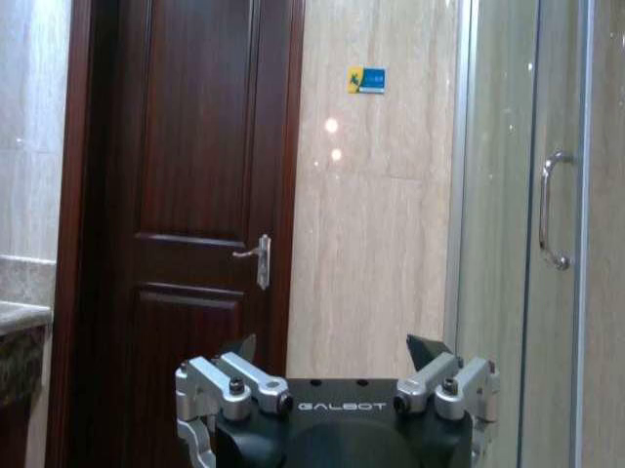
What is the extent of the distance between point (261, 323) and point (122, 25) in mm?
1031

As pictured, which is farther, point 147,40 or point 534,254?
point 147,40

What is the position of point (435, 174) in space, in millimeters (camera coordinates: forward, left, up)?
(1047, -396, 160)

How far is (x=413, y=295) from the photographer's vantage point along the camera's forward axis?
1035 mm

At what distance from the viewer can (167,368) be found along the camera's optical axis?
3.857 feet

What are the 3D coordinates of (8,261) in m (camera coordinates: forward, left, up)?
(1.107, 1.092, -0.064)

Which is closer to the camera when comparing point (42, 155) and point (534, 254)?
point (534, 254)

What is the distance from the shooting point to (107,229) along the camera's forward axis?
3.946ft

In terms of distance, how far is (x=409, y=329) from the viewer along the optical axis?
1026mm

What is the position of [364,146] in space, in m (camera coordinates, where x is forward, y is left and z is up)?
(1.063, -0.164, 0.232)

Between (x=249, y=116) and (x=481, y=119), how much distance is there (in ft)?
2.656

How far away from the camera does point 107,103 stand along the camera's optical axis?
1.197 metres

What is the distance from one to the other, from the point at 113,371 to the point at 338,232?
37.18 inches

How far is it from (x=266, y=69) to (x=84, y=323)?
0.970 meters

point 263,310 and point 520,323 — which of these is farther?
point 263,310

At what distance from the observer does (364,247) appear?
105.0 centimetres

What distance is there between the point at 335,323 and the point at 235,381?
3.048ft

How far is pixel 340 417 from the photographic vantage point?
123mm

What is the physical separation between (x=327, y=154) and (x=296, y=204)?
0.165 meters

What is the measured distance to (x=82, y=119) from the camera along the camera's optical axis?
1110 mm

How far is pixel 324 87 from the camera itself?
3.539 ft
